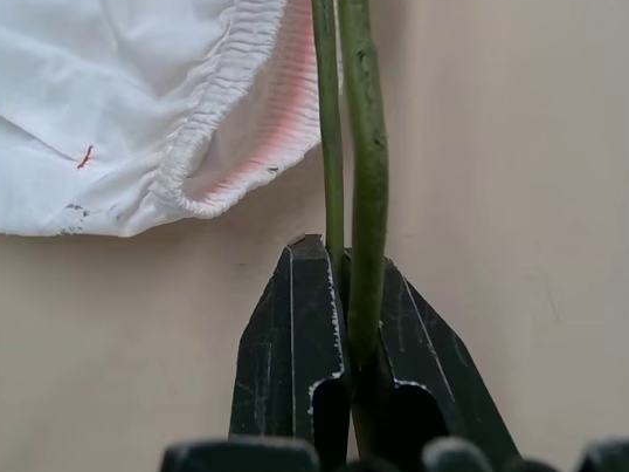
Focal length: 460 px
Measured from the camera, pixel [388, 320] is 67 mm away.
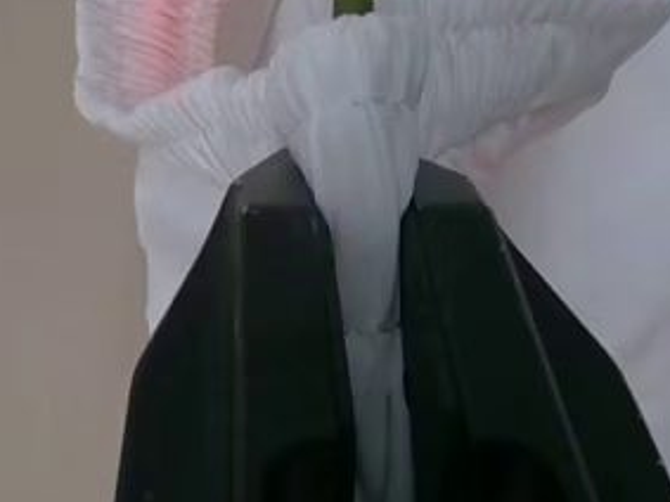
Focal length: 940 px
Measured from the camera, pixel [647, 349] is 220 mm away.
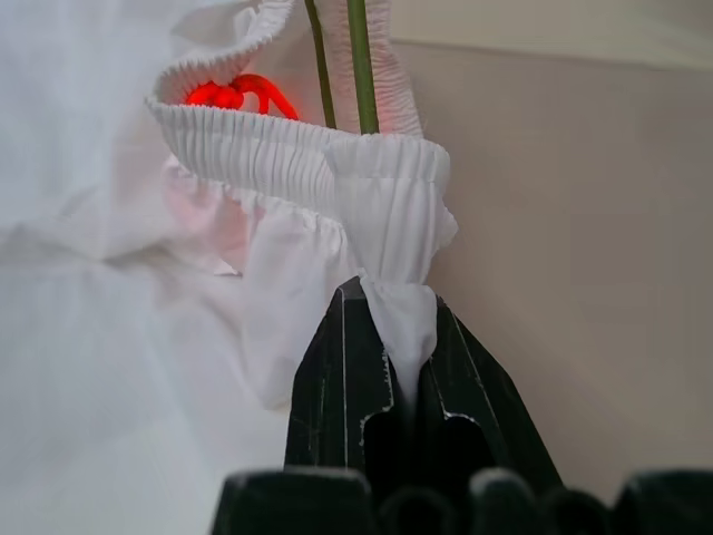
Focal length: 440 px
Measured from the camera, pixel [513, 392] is 64 mm away.
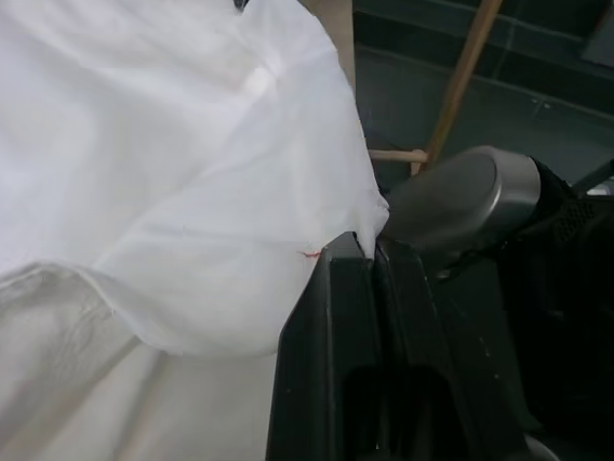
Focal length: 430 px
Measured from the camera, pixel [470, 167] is 363 mm away.
